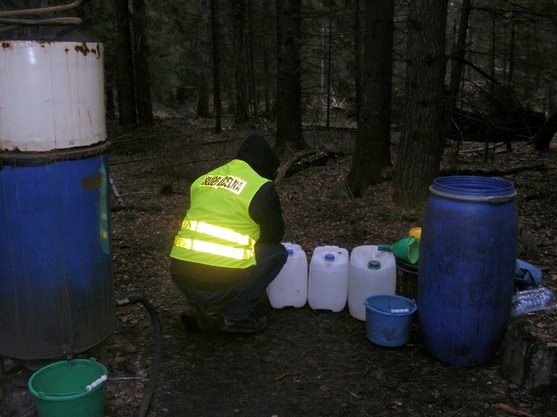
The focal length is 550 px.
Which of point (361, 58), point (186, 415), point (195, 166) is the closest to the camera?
point (186, 415)

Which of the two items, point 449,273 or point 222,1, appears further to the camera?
point 222,1

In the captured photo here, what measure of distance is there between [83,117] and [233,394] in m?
1.93

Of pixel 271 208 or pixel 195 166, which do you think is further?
pixel 195 166

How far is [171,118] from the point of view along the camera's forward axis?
2120cm

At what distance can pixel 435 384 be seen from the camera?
359 centimetres

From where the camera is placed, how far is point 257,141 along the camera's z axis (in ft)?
13.8

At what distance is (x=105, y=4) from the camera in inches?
693

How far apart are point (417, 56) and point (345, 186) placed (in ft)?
7.74

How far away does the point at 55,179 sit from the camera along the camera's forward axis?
9.71ft

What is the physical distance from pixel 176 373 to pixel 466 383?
1.93 metres

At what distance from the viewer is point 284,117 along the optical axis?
1198cm

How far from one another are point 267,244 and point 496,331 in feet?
5.73

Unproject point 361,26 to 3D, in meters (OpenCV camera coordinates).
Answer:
(2.64, -5.81, 17.50)

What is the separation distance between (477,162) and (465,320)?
8.04 metres

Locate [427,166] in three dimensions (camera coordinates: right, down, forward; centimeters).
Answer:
(192, -54, 707)

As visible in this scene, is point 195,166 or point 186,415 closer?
point 186,415

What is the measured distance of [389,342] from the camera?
13.3 feet

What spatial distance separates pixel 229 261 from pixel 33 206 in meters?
1.46

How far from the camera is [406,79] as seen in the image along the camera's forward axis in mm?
7055

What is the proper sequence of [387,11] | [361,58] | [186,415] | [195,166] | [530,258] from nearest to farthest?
[186,415] < [530,258] < [387,11] < [195,166] < [361,58]

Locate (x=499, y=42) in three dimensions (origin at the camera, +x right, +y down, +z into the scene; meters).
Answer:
(7.07, -5.32, 17.55)

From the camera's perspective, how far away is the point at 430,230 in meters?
3.71
